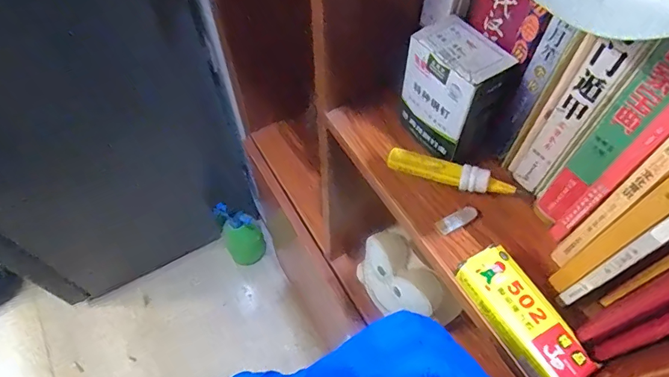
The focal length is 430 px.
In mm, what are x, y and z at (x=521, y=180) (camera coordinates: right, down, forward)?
(163, -7, 377)

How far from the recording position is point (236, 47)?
44.95 inches

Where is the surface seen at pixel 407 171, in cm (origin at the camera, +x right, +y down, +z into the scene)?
(6.4, -1.5, 38.0)

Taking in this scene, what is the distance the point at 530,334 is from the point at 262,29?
1011 millimetres

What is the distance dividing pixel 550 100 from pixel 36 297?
1.754 m

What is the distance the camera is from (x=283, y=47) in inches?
46.63

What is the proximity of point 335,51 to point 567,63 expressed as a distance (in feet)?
0.593

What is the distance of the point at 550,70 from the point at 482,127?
0.076 metres

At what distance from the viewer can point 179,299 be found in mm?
1495

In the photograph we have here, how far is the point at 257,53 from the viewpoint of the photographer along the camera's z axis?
3.871 feet

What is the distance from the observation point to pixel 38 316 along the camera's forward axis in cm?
151.5

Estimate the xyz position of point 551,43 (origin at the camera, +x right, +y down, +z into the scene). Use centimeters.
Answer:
(14.7, -9.8, 29.3)

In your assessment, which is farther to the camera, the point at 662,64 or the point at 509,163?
the point at 509,163

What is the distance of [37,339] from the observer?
1517mm

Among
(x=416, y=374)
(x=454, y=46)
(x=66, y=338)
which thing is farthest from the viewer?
(x=66, y=338)

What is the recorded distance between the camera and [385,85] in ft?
1.407

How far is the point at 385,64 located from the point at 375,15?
0.185 ft

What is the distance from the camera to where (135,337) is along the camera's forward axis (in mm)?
1486

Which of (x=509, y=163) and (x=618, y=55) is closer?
(x=618, y=55)

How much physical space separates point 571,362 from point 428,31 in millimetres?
252

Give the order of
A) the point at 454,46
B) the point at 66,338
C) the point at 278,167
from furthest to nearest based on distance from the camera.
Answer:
1. the point at 66,338
2. the point at 278,167
3. the point at 454,46

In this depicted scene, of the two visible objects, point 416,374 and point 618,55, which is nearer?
point 416,374

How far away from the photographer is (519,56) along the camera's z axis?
317mm
